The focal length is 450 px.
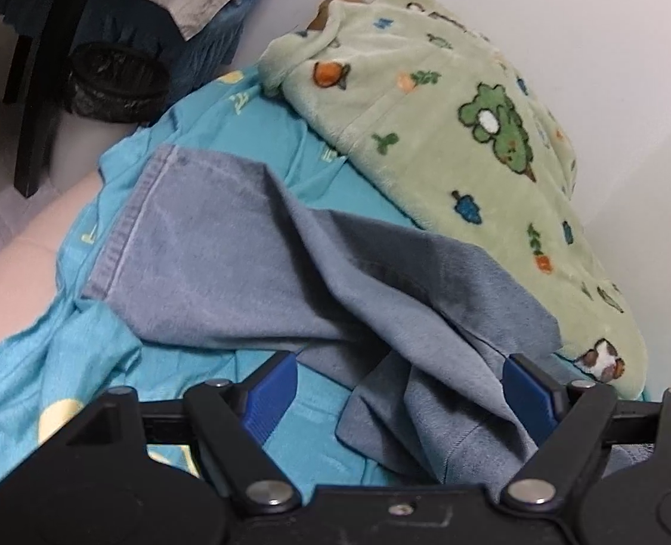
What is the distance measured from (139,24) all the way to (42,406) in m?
0.807

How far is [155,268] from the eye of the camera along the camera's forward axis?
0.296 meters

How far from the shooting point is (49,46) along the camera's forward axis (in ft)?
1.747

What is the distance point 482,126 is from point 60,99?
2.405 feet

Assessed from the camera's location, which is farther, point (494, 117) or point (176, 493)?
point (494, 117)

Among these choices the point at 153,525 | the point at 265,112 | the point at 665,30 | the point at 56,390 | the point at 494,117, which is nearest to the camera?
the point at 153,525

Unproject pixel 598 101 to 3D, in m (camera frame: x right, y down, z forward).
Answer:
(0.746, -0.497, 1.051)

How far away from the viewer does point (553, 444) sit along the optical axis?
7.0 cm

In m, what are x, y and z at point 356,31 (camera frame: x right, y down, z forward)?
(0.026, -0.416, 0.692)

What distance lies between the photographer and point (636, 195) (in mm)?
1112

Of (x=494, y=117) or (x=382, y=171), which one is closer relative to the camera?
(x=382, y=171)

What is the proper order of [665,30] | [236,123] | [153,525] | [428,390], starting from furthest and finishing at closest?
1. [665,30]
2. [236,123]
3. [428,390]
4. [153,525]

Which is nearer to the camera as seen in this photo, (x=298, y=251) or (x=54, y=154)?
(x=298, y=251)

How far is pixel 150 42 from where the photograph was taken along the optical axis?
755 millimetres

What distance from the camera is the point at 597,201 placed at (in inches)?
48.37

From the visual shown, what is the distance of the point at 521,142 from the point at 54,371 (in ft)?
2.467

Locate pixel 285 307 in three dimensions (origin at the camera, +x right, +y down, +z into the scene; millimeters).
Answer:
(-39, 27, 342)

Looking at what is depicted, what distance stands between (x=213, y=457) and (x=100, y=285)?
0.218 m

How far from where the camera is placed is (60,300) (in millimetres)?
245

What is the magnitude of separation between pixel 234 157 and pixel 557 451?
400 mm

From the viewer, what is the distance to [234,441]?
0.078 metres

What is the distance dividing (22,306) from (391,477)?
0.280 meters

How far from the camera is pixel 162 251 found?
1.020ft
